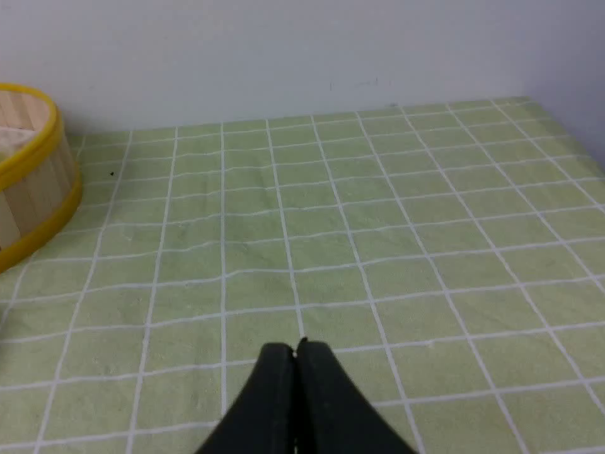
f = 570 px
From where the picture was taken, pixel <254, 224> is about 0.443 m away.
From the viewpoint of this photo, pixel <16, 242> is 0.410 m away.
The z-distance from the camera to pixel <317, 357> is 0.106 m.
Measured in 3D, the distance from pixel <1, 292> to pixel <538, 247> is 0.372 m.
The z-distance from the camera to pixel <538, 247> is 0.405 m.
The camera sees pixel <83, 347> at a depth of 0.339 m.
